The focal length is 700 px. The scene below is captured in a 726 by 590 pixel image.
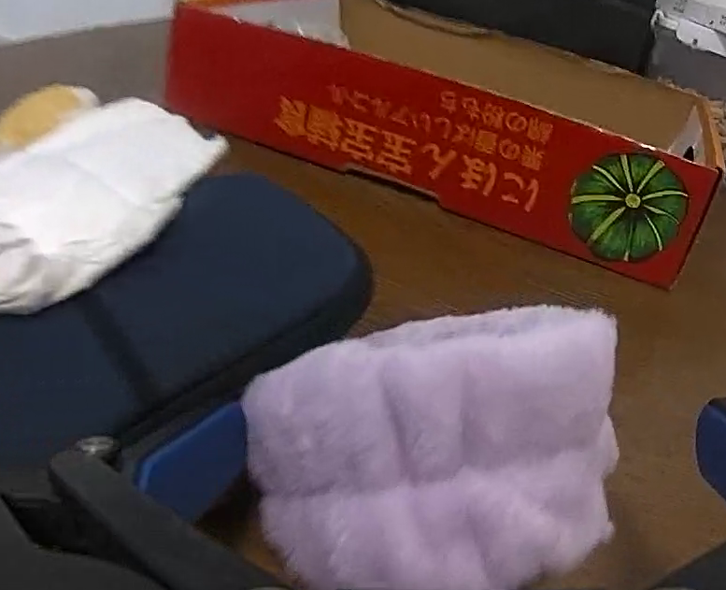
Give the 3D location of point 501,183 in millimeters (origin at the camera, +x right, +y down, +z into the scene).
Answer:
(71, -57, 351)

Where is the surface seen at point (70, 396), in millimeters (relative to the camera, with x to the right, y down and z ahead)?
(-69, 24, 153)

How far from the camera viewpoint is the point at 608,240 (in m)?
0.34

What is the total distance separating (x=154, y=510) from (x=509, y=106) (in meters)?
0.29

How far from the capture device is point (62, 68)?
47.6 cm

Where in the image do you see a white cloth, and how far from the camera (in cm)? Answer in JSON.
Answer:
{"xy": [43, 210], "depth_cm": 17.5}

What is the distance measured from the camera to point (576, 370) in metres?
0.12

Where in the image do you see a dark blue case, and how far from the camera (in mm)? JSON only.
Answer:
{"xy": [118, 341], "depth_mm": 163}

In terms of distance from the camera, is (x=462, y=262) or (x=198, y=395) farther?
(x=462, y=262)

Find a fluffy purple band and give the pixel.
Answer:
[445, 444]

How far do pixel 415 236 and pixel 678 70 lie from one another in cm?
32.2

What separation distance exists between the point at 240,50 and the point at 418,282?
0.593 ft

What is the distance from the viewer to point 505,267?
0.33 m

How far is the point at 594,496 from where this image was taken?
0.12m

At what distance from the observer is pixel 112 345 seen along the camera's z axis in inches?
6.41

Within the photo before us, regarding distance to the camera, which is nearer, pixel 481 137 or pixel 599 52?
pixel 481 137

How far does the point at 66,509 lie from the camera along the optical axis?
84mm

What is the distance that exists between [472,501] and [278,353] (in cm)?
7.4

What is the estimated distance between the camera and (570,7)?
51.7cm
